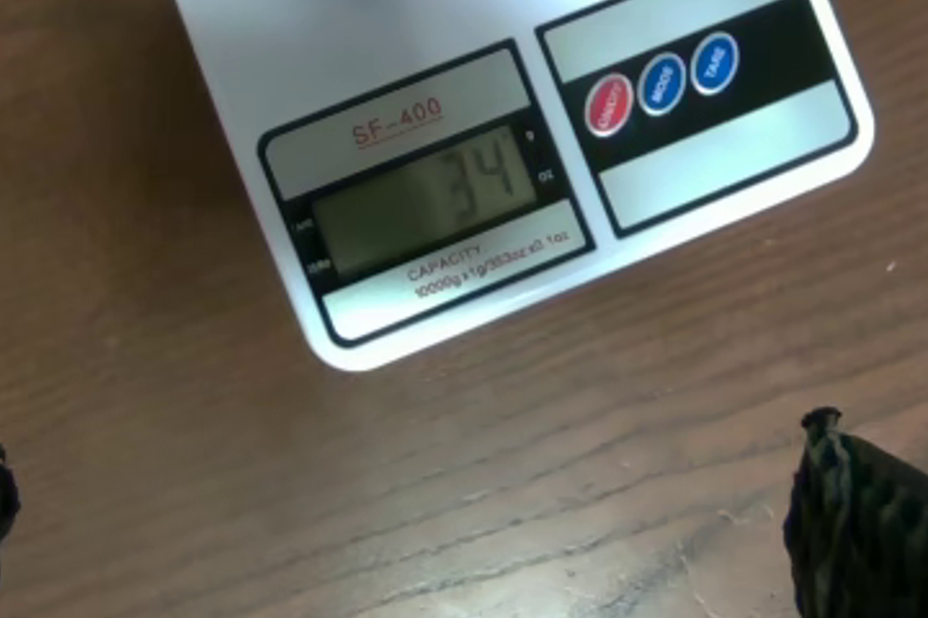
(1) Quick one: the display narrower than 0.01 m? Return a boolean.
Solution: False
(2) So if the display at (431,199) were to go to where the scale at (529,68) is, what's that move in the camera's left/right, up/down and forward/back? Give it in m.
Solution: 0.024 right, 0.032 up, 0.003 forward
